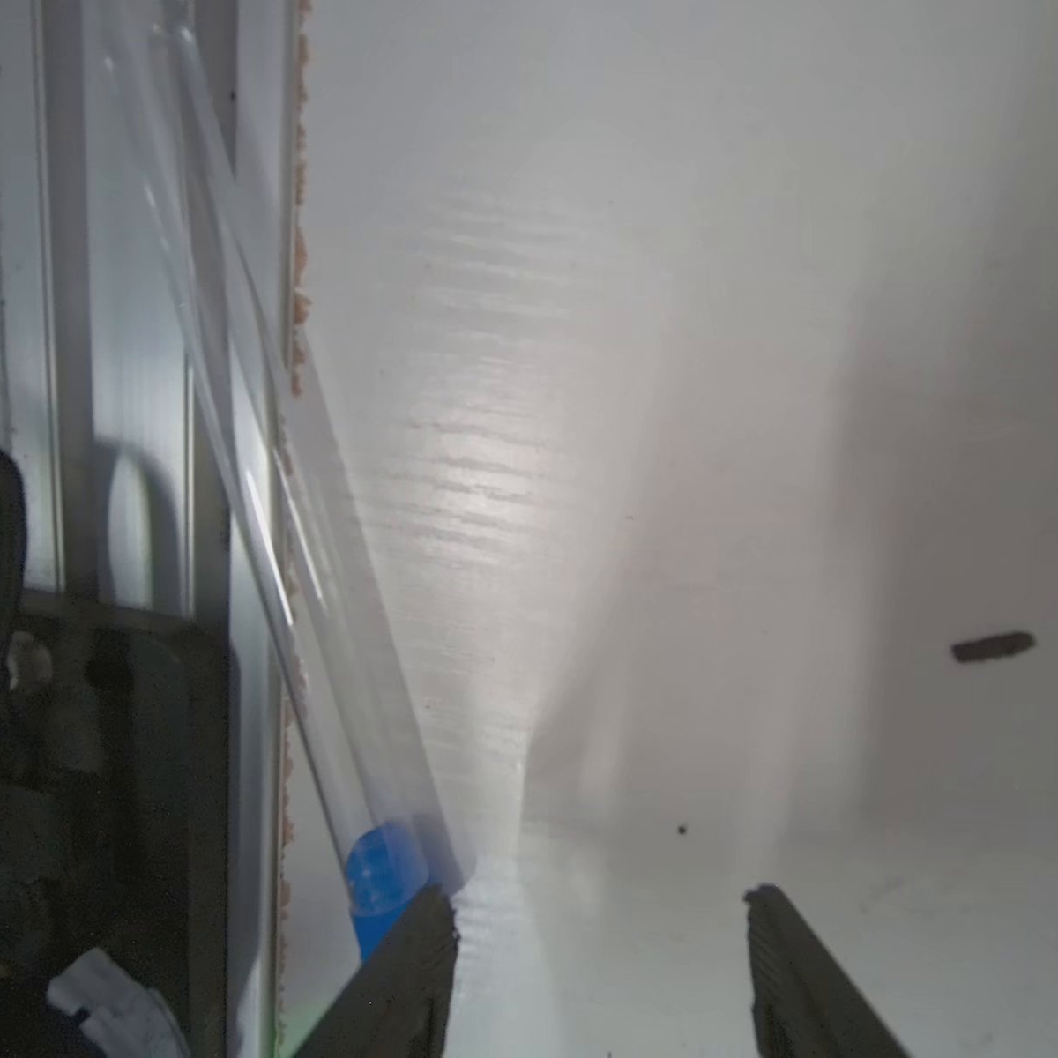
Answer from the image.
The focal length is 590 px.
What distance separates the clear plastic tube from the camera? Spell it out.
eleven centimetres
